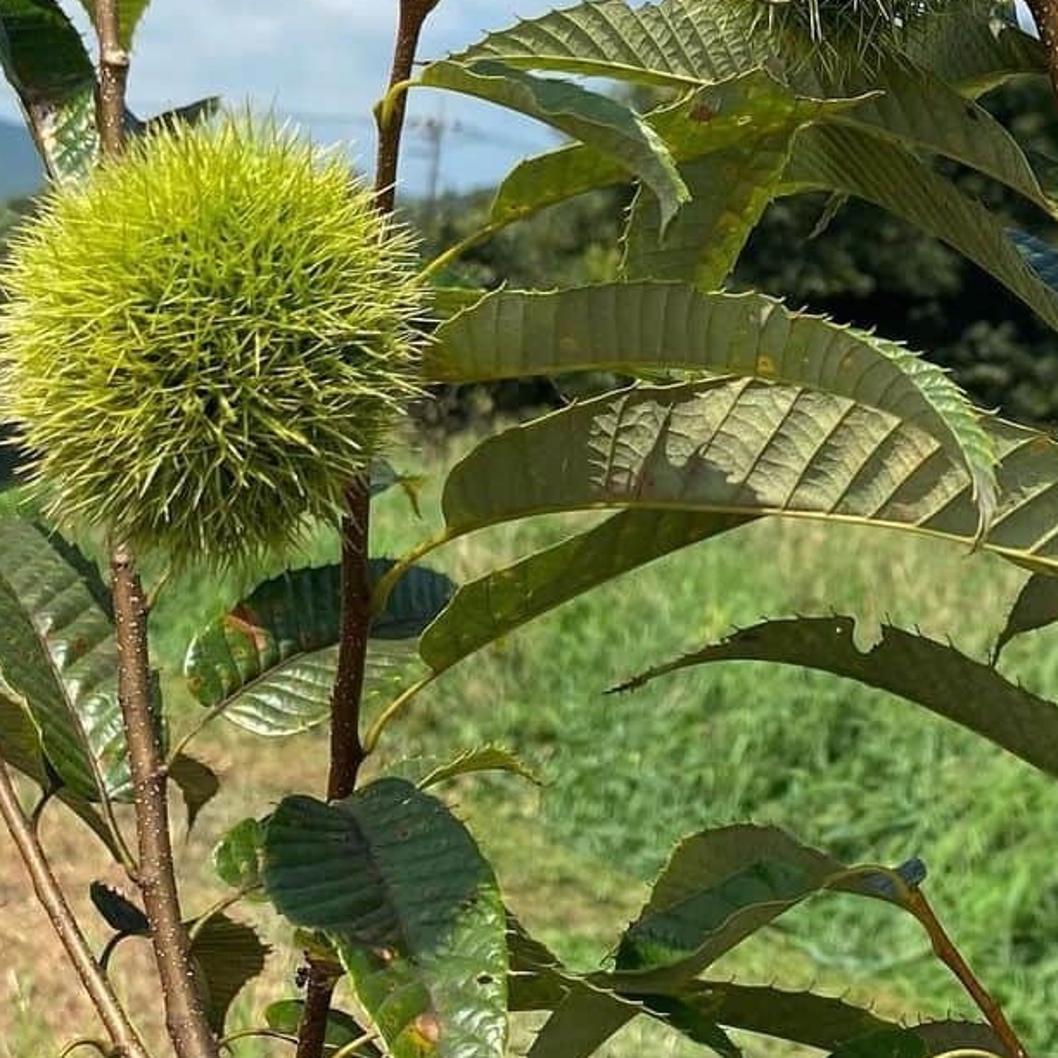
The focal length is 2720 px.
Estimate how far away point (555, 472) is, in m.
0.498
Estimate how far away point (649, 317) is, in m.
0.480
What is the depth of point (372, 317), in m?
0.489
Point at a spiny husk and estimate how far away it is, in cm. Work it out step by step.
Position in the image: (208, 339)
Edge pixels: (99, 526), (317, 149)
Apparent size = √((317 - 99)² + (526 - 149)²) = 435 px
Real size ≈ 7.8 cm
Distance from the camera = focal length · real size / apparent size = 2720 · 7.8 / 435 = 48.8 cm
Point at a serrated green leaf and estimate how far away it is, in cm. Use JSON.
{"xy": [877, 491], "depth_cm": 48.1}
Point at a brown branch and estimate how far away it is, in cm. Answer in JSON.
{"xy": [130, 583], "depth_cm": 54.1}
